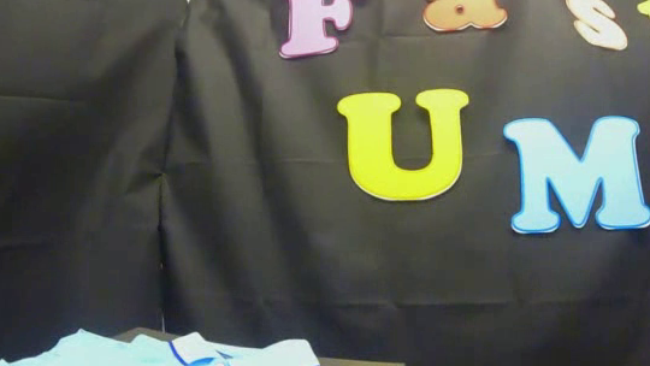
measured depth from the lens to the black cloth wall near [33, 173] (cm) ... 68.4
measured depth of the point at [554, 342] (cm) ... 72.2
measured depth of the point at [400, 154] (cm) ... 95.4
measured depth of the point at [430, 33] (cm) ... 99.8
